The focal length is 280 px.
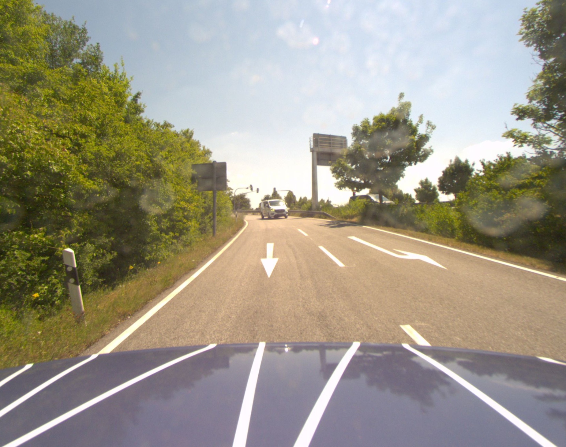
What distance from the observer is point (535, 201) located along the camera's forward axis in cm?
738

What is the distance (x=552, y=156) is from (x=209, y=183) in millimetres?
13552

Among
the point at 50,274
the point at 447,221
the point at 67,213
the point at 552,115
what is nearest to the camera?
the point at 50,274

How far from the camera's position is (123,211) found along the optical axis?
603 cm

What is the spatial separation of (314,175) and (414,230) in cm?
1574

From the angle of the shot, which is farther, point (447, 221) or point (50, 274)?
point (447, 221)

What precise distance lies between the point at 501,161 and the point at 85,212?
39.8ft

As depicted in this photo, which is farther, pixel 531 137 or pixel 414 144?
pixel 414 144

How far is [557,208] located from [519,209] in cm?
163

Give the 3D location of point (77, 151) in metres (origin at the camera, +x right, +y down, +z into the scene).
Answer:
(-4.90, -1.71, 6.16)

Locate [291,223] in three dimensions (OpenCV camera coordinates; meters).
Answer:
(0.57, -0.05, 21.39)

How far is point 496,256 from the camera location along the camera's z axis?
8.08 m

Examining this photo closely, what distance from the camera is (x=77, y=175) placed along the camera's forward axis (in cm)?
510

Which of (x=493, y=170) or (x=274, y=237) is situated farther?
(x=274, y=237)

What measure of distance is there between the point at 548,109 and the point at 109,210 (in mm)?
13086

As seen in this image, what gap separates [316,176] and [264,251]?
68.5 ft

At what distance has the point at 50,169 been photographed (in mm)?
4033

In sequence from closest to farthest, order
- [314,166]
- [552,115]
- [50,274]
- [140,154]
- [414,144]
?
[50,274] < [140,154] < [552,115] < [414,144] < [314,166]

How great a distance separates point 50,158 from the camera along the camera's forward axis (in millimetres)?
4381

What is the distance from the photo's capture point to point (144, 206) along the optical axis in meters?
6.30

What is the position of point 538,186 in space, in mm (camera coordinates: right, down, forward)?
(6758, -1024, 7921)

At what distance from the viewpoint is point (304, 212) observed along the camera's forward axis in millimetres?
29451

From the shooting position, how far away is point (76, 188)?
4860 mm
